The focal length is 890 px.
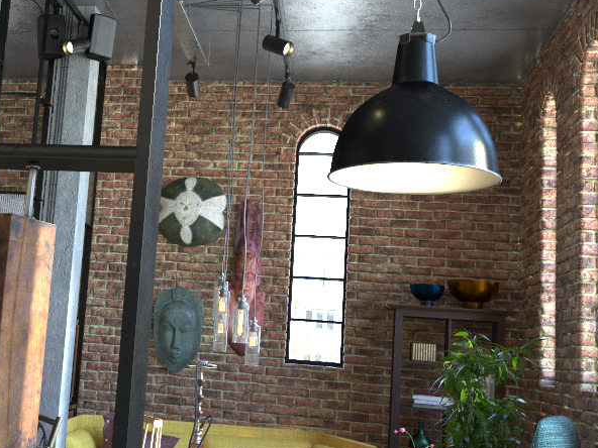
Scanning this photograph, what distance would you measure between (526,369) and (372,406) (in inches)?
40.9

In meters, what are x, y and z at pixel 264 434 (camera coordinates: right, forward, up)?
(-0.24, 6.32, -1.47)

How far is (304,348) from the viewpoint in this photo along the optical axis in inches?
261

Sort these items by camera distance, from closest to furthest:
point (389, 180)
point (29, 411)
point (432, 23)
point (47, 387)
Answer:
point (29, 411)
point (389, 180)
point (47, 387)
point (432, 23)

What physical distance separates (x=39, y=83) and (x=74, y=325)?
146cm

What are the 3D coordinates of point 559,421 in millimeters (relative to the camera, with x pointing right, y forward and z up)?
(1142, 4291, -882)

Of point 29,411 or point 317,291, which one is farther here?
point 317,291

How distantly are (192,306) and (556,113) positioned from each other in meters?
2.74

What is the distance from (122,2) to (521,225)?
10.2 ft

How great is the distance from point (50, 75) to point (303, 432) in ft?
9.98

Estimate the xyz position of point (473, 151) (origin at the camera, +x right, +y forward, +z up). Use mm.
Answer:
(500, 2746, 213)

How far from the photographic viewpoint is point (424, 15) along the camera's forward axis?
5.47 meters

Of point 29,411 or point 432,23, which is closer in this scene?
point 29,411

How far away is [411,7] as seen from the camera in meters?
5.35

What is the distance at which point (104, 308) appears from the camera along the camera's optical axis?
625 cm

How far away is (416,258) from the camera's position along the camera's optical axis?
659cm

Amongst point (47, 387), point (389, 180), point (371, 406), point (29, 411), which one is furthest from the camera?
point (371, 406)

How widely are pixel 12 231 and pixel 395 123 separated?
2190mm

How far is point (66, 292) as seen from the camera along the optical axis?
510 cm

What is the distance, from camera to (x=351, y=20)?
557 cm

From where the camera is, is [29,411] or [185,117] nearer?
[29,411]

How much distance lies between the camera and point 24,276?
64 centimetres

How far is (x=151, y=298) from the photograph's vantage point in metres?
0.66
